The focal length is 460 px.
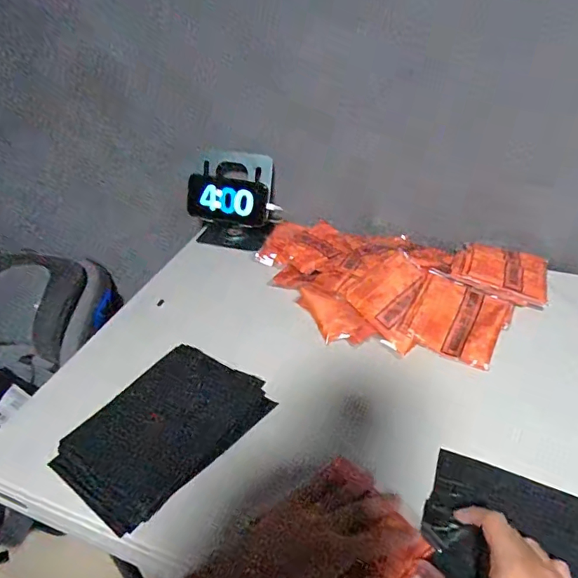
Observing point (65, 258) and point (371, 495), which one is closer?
point (371, 495)

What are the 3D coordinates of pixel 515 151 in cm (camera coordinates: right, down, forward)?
(38.1, -23.0, 76.8)

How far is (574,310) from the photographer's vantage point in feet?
2.301

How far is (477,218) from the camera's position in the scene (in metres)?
0.831

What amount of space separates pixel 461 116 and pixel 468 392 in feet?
1.558

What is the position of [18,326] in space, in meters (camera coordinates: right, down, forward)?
(-0.734, 0.102, 1.241)

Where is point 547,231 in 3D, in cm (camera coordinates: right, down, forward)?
(43.7, -9.8, 77.3)

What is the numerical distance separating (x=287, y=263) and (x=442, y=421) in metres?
0.342

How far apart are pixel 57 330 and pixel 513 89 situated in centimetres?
121.9

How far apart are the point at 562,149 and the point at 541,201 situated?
0.086 meters

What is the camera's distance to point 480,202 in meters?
0.822

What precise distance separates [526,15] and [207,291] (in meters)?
0.694

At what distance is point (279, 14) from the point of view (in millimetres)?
740

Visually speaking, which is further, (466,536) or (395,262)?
(395,262)

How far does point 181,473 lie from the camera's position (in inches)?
19.60

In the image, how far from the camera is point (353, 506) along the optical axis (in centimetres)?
44.5

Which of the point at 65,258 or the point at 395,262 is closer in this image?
the point at 395,262

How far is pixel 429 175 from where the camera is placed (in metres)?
0.839

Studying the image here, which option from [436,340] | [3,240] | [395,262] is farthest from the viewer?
[3,240]

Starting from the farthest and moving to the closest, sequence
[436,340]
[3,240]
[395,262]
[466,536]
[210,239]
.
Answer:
[3,240] → [210,239] → [395,262] → [436,340] → [466,536]

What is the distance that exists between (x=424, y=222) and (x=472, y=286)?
0.223m

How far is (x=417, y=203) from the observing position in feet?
2.820

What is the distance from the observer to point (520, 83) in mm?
728
